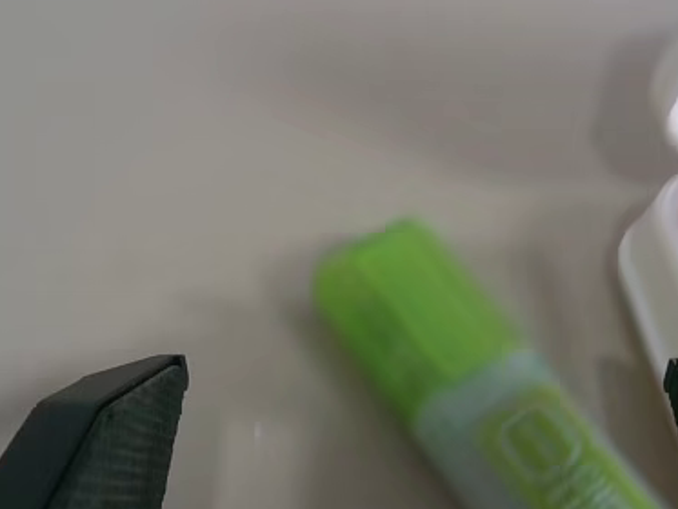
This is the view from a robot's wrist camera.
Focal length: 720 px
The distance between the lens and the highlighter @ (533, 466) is 4 in.
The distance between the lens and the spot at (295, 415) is 5 in.
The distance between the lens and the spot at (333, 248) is 6 in.
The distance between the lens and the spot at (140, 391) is 3 in.
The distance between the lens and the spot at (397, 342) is 5 in.
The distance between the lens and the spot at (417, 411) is 5 in.
